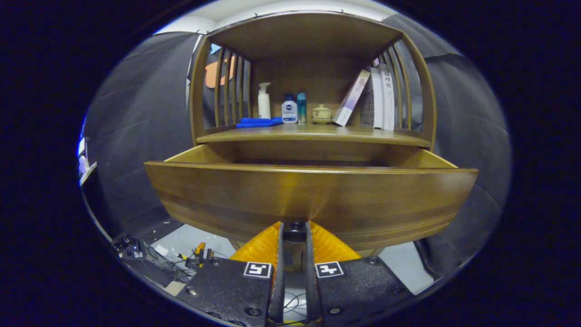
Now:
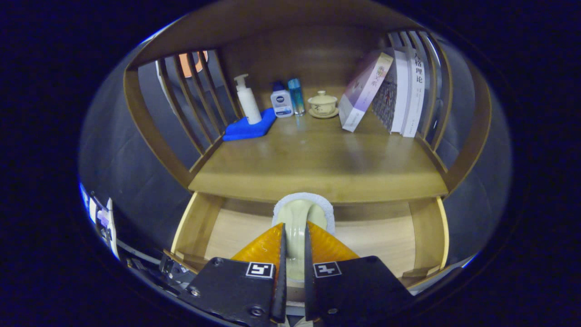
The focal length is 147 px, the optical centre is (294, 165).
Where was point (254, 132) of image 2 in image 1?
[264, 122]
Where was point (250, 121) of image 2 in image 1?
[262, 117]
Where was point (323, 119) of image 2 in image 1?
[321, 124]
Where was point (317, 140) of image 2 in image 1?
[315, 127]
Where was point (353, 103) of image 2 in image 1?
[343, 105]
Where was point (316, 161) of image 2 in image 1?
[315, 129]
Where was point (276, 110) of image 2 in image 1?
[283, 116]
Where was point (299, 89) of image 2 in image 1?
[304, 103]
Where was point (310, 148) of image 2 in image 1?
[310, 128]
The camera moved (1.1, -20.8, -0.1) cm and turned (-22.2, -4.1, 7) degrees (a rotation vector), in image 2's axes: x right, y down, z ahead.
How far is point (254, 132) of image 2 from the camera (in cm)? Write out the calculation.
In image 1: (264, 122)
Lens distortion: too large to triangulate
Estimated depth ≈ 37.1 cm
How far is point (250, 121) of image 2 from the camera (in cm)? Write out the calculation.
In image 1: (262, 117)
Lens distortion: too large to triangulate
Estimated depth ≈ 40.8 cm
